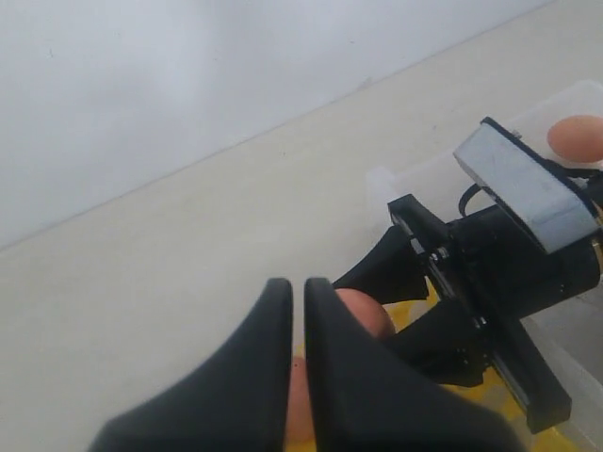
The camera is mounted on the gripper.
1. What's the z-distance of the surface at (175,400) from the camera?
6.2 cm
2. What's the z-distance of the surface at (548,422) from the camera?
19.2 cm
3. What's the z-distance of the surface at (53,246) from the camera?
51.0 cm
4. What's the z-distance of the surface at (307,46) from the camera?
52.8 cm
